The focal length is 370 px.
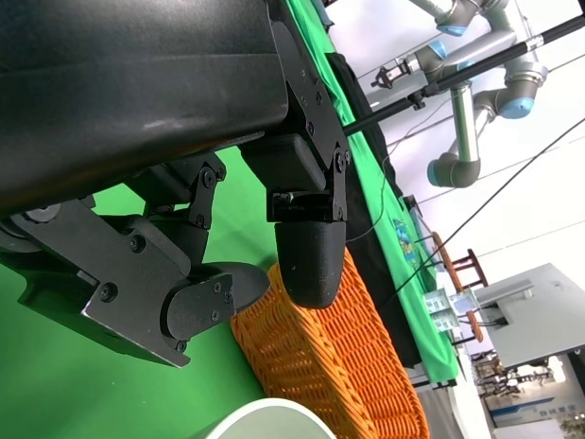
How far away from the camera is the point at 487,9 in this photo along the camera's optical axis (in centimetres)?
135.4

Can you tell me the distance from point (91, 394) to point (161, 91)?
0.644ft

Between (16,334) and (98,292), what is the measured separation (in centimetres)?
14.0

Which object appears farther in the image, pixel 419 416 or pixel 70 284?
pixel 419 416

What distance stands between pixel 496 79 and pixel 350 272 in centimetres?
144.9

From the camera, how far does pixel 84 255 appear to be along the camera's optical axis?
75 millimetres

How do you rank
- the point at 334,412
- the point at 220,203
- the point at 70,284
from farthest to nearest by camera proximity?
1. the point at 220,203
2. the point at 334,412
3. the point at 70,284

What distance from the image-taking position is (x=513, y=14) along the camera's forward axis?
4.386 feet

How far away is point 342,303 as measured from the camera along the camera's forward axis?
17.36 inches

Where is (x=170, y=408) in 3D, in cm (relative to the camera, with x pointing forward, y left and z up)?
(23.5, 7.8, -12.1)

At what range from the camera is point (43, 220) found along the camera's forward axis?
6.8 centimetres

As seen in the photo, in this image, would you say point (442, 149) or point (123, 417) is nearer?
point (123, 417)

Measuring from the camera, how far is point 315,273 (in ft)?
0.437

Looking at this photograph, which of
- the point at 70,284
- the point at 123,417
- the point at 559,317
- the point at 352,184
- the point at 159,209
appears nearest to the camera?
the point at 70,284

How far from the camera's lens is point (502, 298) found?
1.347 meters

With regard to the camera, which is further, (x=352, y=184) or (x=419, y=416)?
(x=352, y=184)

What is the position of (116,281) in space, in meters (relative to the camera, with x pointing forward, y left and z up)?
(0.081, 0.039, -0.014)

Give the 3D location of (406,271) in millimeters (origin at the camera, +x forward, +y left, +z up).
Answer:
(915, -285, -128)

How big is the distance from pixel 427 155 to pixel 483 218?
0.404 meters

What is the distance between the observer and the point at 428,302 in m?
0.955

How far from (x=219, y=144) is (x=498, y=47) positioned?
1.666 metres

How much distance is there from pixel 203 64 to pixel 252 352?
28.5cm

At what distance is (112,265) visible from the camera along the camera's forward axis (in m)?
0.080
